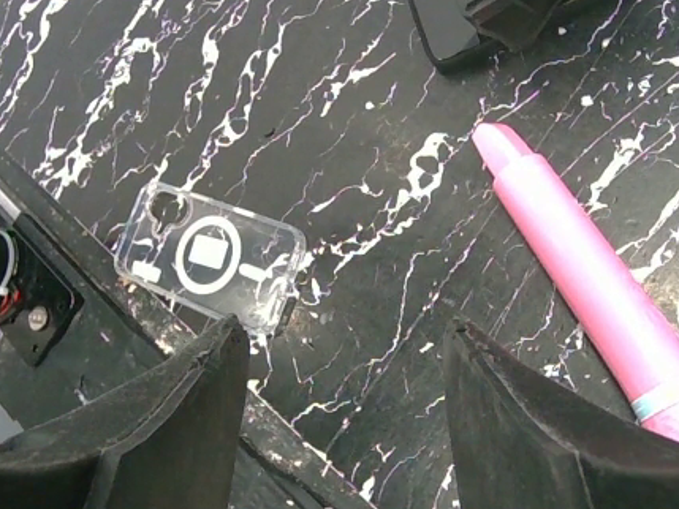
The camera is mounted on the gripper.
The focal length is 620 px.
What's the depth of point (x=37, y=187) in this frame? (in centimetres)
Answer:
55.1cm
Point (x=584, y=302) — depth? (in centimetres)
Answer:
29.3cm
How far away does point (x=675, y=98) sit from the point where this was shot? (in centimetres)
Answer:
32.4cm
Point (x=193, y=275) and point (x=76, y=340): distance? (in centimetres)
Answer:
12.4cm
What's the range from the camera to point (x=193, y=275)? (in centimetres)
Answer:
44.3cm
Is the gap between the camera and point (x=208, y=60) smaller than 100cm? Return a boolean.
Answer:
true
